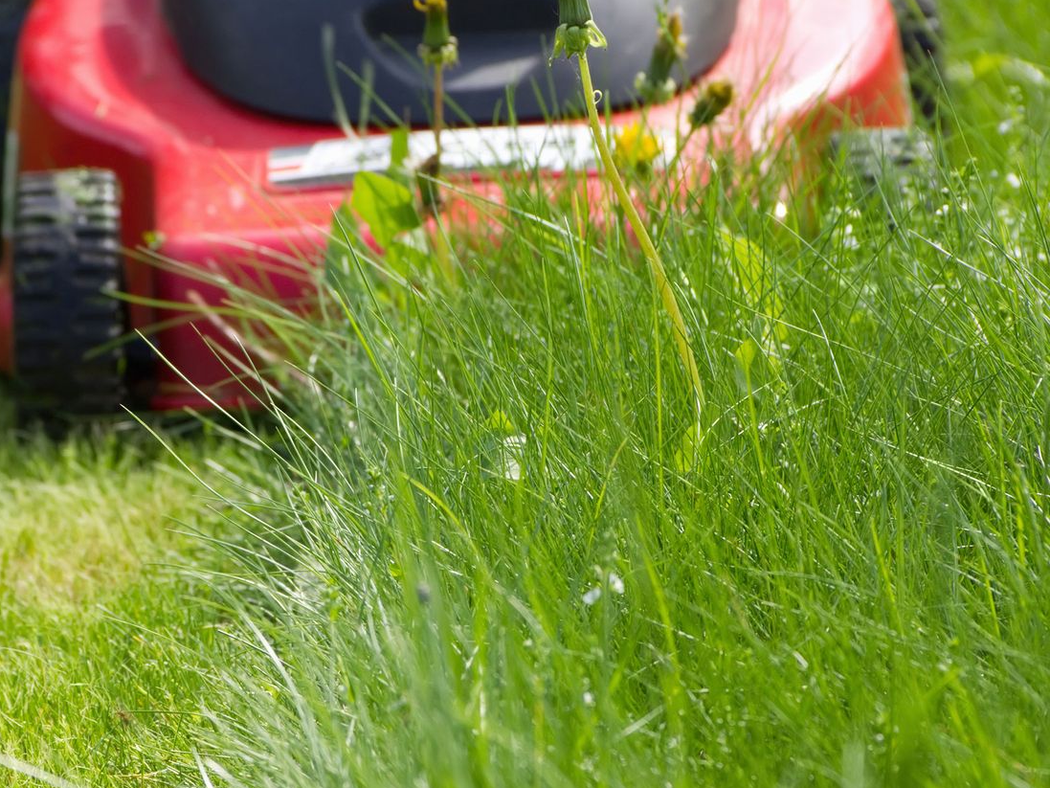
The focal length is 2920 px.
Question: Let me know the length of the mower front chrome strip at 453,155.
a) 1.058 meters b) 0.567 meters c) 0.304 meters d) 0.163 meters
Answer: d

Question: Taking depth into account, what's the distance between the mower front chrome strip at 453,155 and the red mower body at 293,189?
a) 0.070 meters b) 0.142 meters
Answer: a

